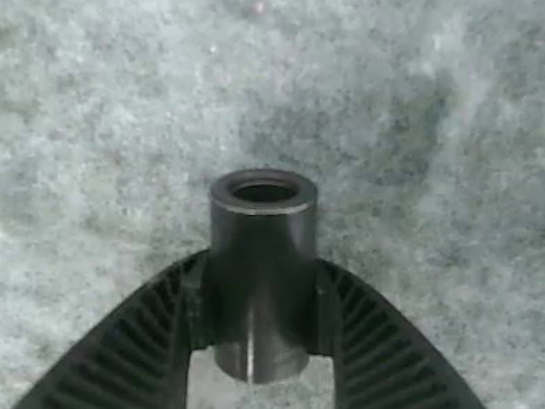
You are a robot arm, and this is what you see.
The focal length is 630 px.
The depth of the dark sleeve at pixel (262,240) is 10.8 cm.
A string stretched from the point at (422,279) to the point at (457,53) would measure 4.8 cm.
Between the dark sleeve at pixel (262,240) and the point at (431,394), the distance is 3.6 cm.
The actual distance between the point at (442,295) and the point at (386,383) is close to 4.7 cm.
The estimated depth of the point at (442,295) from the camera is 13.5 cm.
Along the camera's viewing axis, the point at (71,380) is 9.3 cm out.
